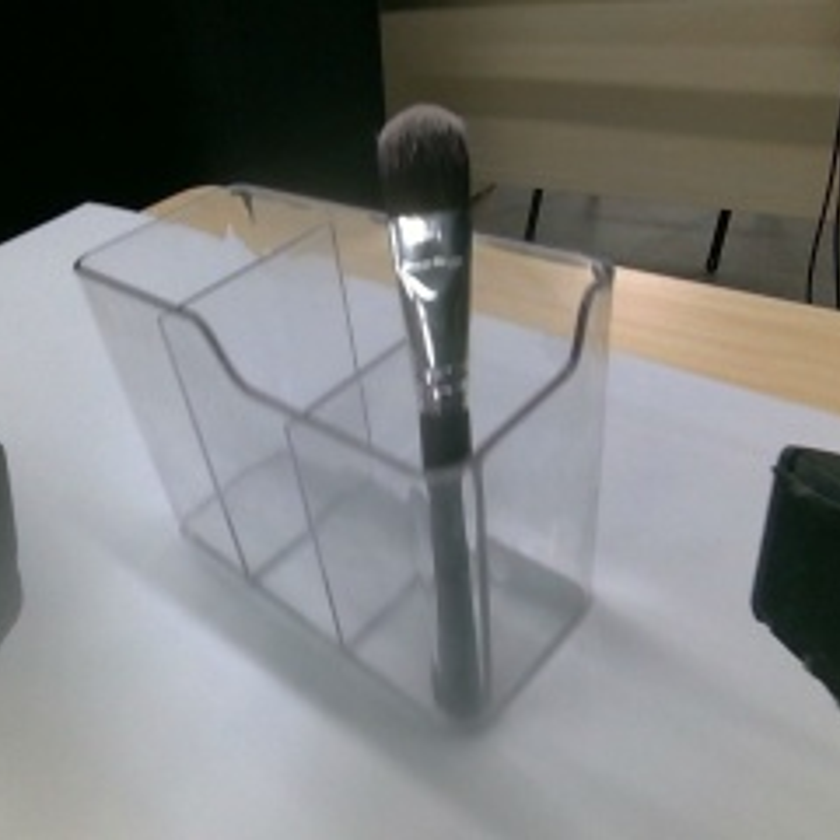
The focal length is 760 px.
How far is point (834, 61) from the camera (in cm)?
106.9
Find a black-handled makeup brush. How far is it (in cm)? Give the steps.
Position in the image: (421, 141)
Opposite edges: (421, 106), (448, 711)
Size in pixels = sqrt((448 - 421)^2 + (711 - 106)^2) = 606 px
Physical size ≈ 14.1 cm
Distance = focal length * physical size / size in pixels = 760 * 14.1 / 606 = 17.7 cm
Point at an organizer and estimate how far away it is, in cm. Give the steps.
Position in the image: (239, 288)
Opposite edges: (133, 407), (595, 506)
Size in pixels = sqrt((595 - 133)^2 + (506 - 407)^2) = 472 px
Physical size ≈ 12.9 cm
Distance = focal length * physical size / size in pixels = 760 * 12.9 / 472 = 20.8 cm
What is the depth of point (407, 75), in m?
1.535
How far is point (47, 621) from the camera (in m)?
0.238
